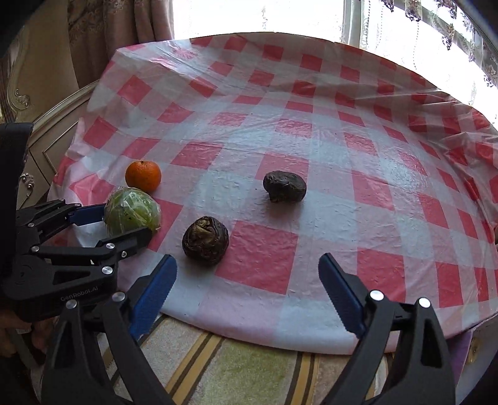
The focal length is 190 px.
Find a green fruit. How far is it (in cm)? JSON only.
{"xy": [130, 208], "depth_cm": 14.5}
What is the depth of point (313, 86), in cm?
40.5
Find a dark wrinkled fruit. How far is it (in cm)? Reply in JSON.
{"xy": [204, 242], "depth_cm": 13.8}
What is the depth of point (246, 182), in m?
0.207
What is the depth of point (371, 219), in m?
0.170
